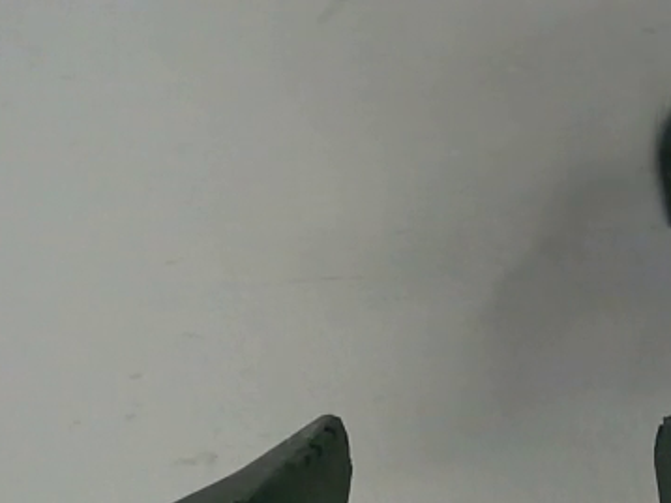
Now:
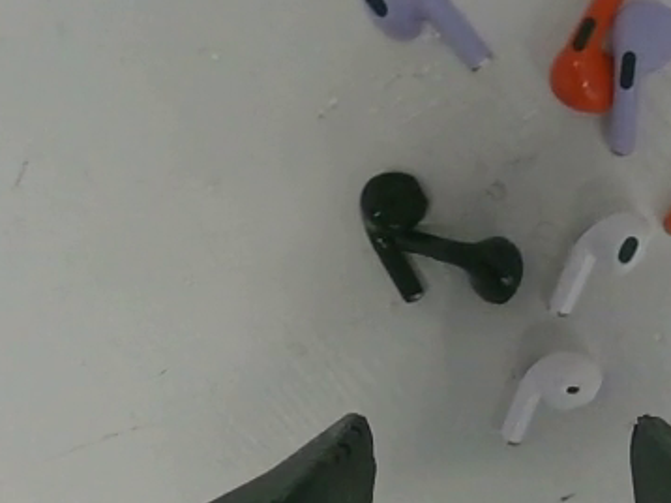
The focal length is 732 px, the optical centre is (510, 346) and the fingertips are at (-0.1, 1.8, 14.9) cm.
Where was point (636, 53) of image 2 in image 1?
out of view
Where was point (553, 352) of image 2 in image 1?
out of view
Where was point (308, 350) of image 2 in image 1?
[560, 247]
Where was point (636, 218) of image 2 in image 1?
out of view
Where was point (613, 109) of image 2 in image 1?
out of view
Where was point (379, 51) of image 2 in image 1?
out of view
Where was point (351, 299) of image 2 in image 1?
[616, 211]
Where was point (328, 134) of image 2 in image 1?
[653, 49]
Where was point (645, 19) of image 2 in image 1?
out of view
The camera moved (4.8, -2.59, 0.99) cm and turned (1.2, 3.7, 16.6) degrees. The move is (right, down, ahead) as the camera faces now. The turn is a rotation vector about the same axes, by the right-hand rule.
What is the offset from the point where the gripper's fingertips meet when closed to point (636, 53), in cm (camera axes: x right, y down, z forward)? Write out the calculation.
In image 1: out of view, so can't triangulate
Estimated depth ≈ 15.7 cm
Right of the camera = (x - centre x) × depth / focal length = (636 - 510) × 15.7 / 732 = 2.7 cm
Down from the camera = (y - centre y) × depth / focal length = (53 - 346) × 15.7 / 732 = -6.3 cm
From the fingertips = (right, down, depth) - fingertips = (2.7, -6.3, 15.7) - (-0.1, 1.8, 14.9) = (2.8, -8.1, 0.8) cm
Would closing now pinch that exact spot? no
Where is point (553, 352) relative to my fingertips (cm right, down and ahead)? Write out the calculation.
In image 1: out of view, so can't triangulate
Estimated depth ≈ 19.2 cm
Right of the camera = (x - centre x) × depth / focal length = (553 - 510) × 19.2 / 732 = 1.1 cm
Down from the camera = (y - centre y) × depth / focal length = (352 - 346) × 19.2 / 732 = 0.2 cm
From the fingertips = (right, down, depth) - fingertips = (1.1, 0.2, 19.2) - (-0.1, 1.8, 14.9) = (1.2, -1.6, 4.3) cm
Would closing now pinch that exact spot? no
